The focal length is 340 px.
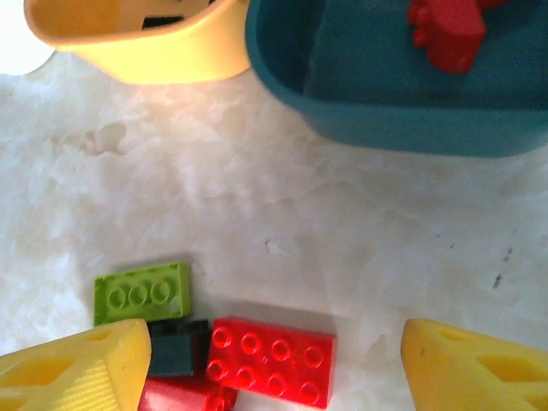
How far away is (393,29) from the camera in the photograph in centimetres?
20.1

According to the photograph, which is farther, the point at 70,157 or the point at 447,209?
the point at 70,157

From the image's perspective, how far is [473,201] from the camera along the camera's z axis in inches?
6.73

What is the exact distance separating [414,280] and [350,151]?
7.9 centimetres

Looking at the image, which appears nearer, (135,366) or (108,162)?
(135,366)

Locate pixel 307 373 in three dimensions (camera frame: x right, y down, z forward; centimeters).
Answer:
(1.6, 7.7, 15.7)

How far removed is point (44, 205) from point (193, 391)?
0.19 metres

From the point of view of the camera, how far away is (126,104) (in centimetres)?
25.7

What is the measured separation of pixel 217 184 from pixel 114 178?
8.5cm

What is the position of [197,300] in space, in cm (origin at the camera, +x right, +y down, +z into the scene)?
(-4.7, 5.5, 20.5)

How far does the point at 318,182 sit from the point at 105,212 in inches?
6.08

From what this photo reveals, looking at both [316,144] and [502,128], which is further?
[316,144]

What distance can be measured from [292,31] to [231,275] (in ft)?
0.47

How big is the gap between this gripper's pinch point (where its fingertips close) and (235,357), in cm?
8.6

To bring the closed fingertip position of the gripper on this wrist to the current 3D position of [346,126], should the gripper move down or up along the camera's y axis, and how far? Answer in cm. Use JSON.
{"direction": "up", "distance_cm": 7.2}

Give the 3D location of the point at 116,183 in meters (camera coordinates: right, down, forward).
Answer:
(-0.115, -0.018, 0.243)

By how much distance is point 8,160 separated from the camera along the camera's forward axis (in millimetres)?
284

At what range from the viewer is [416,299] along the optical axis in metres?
0.17

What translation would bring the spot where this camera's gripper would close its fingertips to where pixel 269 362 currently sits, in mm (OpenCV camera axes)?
(-3, 39, 69)

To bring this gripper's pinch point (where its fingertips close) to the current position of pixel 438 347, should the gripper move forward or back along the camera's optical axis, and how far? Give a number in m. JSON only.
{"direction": "back", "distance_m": 0.019}

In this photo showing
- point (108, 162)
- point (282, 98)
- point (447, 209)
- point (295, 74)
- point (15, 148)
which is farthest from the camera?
point (15, 148)

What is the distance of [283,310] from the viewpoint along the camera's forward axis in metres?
0.19

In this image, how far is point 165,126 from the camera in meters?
0.24

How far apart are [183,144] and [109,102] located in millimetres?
84

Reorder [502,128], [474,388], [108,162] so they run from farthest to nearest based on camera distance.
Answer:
[108,162], [502,128], [474,388]

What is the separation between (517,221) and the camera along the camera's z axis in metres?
0.16

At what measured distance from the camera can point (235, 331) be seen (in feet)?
0.56
